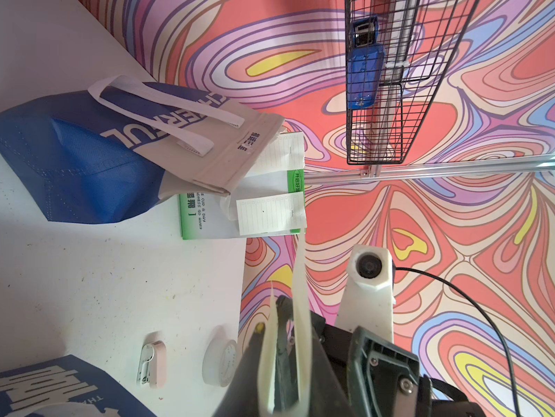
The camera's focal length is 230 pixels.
### How far does the green-white bag at pixel [199, 220] lie from the point of view of this shot? I need it in meters. Digits only.
0.498

### From where the camera sits, does the spot at pixel [521, 188] lie nearer than the spot at pixel [222, 110]?
no

### How far from the green-white bag at pixel [199, 220] is the spot at pixel [336, 266]? I need it in meters. Digits only.
0.471

### how far between the spot at pixel [330, 136] and the spot at pixel [73, 308]
I need it in meters. Digits only.
0.624

### Is it the spot at pixel [336, 266] or the spot at pixel [330, 136] that's closer to the camera?
spot at pixel [330, 136]

